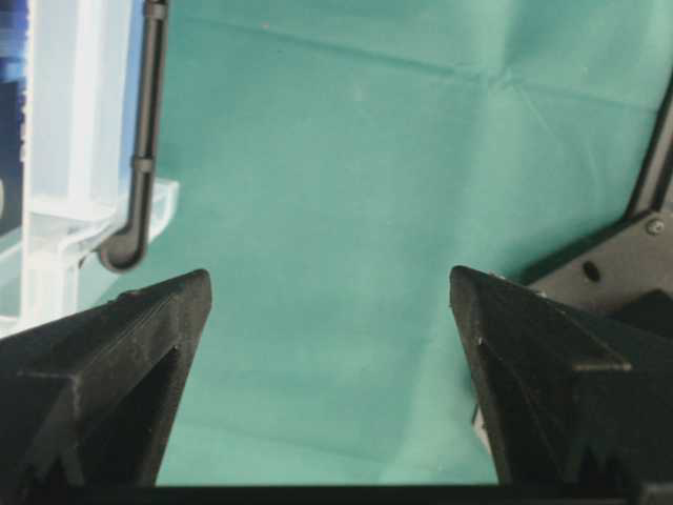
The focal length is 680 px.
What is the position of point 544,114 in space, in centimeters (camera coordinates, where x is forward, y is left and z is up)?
(36.8, -11.4, 7.9)

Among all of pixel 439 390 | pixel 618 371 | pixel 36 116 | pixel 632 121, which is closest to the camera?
pixel 618 371

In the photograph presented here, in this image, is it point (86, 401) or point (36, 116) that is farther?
point (36, 116)

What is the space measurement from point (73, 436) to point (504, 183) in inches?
12.73

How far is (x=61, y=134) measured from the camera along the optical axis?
0.700 ft

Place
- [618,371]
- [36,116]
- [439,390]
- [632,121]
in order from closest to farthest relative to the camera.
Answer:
[618,371] → [36,116] → [632,121] → [439,390]

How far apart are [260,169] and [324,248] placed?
0.058m

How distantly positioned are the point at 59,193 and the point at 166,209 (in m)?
0.162

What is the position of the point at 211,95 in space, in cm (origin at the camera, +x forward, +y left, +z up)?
(37.3, 6.6, 9.1)

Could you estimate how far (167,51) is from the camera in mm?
367

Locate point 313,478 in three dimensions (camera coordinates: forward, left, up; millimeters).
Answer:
(446, 12, -141)

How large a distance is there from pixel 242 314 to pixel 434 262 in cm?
11.9

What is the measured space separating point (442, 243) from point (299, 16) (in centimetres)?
14.7

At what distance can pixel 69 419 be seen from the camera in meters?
0.092

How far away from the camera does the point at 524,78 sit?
36.3 cm

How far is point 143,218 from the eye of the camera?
290 mm

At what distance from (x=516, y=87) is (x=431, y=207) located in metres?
0.078

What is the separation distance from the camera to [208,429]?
43.9cm

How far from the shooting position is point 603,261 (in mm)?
361

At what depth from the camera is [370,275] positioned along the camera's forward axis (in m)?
0.401

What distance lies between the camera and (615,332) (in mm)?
106

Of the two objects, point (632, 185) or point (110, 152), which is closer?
point (110, 152)

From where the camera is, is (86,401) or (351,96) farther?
(351,96)
